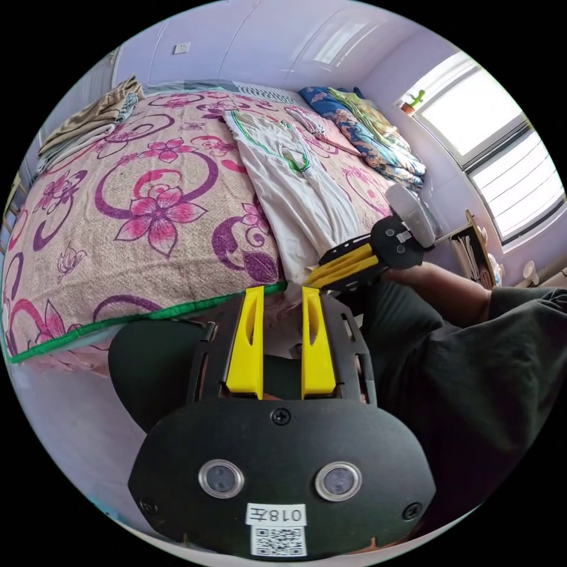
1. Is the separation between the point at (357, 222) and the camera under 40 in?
yes
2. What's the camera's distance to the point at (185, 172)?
12.9 in
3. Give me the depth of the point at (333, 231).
18.8 in
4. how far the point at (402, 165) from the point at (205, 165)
58.7 in
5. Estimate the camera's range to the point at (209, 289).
12.5 in
